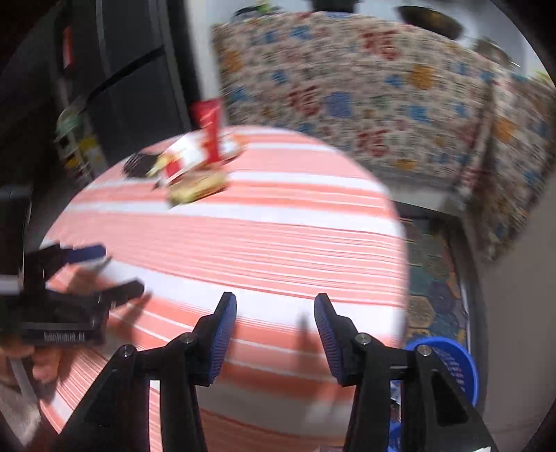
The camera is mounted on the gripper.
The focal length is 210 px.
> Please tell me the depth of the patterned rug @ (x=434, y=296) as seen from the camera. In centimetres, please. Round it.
59
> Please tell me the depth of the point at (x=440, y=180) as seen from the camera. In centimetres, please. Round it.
62
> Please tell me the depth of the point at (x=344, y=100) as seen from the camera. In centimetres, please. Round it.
55
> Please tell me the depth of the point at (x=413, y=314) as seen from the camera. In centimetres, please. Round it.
57
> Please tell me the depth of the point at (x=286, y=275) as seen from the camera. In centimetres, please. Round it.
19
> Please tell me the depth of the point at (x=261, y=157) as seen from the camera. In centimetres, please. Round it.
35
